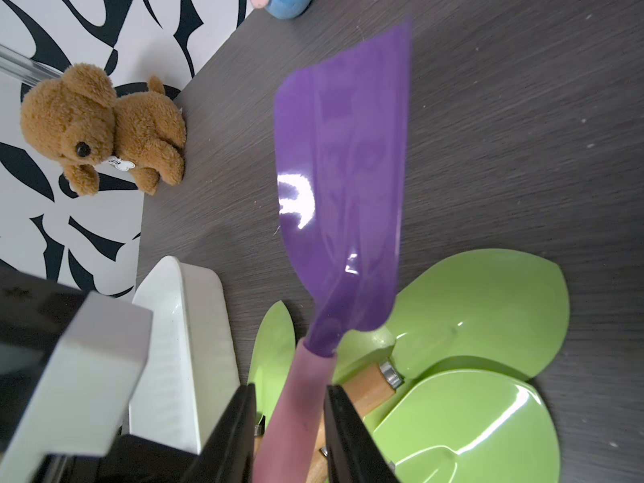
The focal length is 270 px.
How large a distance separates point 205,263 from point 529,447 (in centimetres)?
36.3

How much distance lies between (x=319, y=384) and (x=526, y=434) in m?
0.123

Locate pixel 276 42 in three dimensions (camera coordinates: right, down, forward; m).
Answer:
(-0.062, -0.245, 0.354)

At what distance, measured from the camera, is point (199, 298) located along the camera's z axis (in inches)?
11.25

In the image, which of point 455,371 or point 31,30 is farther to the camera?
point 31,30

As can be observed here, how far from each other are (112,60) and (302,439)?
2.338 feet

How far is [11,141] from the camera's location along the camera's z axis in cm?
46.7

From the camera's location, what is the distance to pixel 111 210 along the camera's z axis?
0.581 meters

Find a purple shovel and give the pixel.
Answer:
[341,188]

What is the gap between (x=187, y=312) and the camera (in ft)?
0.864

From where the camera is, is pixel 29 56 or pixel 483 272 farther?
pixel 29 56

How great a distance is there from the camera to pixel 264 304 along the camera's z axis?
0.956 ft

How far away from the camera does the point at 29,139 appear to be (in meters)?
0.351

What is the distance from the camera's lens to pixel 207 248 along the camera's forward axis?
381 millimetres

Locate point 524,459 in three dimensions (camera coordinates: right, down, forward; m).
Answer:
(0.103, 0.105, 0.150)

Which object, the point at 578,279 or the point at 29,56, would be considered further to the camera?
the point at 29,56

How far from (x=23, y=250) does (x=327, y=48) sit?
0.627 metres

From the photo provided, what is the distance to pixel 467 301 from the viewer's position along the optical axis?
177mm
